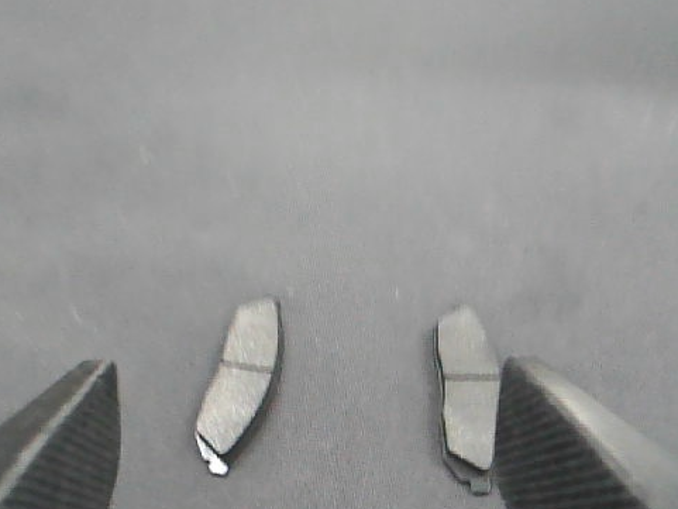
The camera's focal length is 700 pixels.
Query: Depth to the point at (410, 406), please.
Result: ~16.5 inches.
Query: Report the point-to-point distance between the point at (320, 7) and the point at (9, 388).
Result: ~17.5 inches.
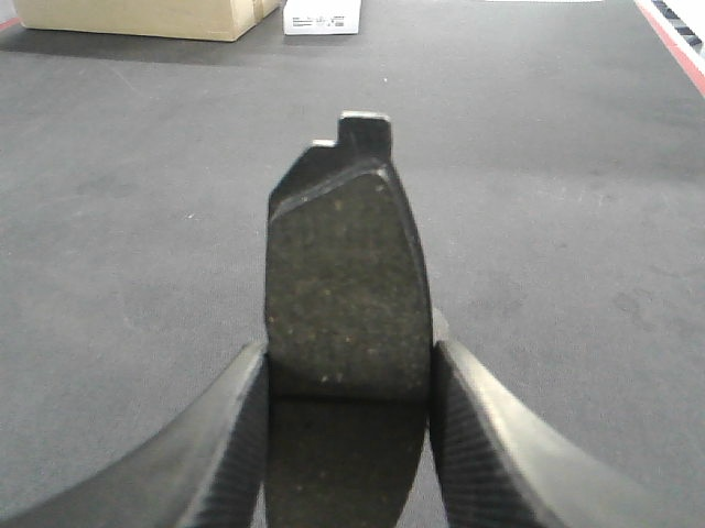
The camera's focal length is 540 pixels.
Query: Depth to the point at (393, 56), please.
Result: ~37.1 inches.
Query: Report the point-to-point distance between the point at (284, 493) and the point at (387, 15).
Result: ~44.2 inches.
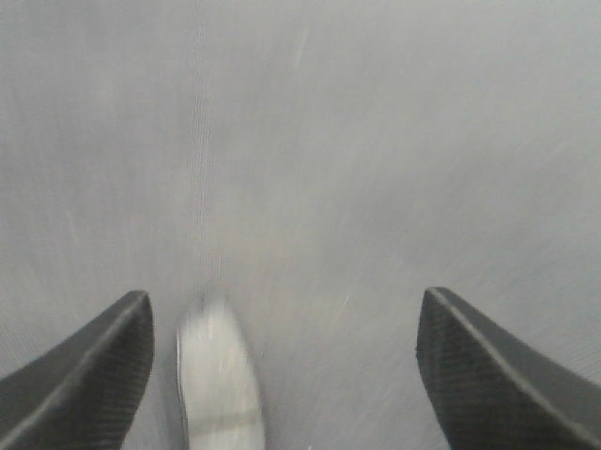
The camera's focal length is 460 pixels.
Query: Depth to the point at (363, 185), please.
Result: ~11.5 inches.
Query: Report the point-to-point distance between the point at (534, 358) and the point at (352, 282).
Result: ~7.0 inches.
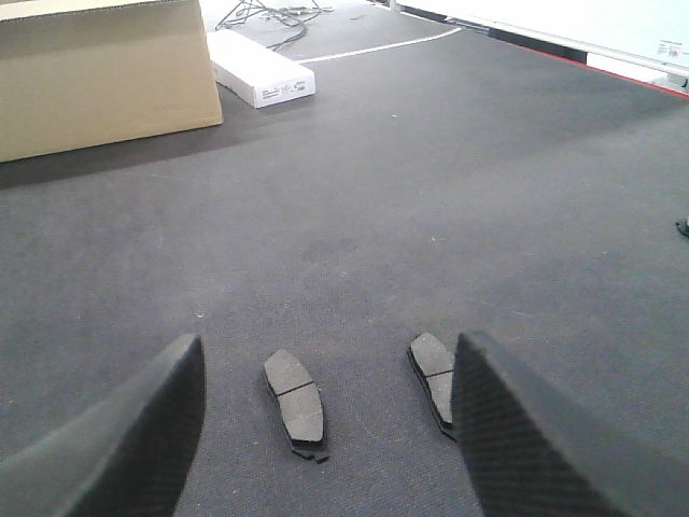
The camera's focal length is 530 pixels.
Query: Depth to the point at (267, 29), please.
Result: ~68.9 inches.
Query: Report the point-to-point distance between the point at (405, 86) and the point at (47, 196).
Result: ~28.2 inches.
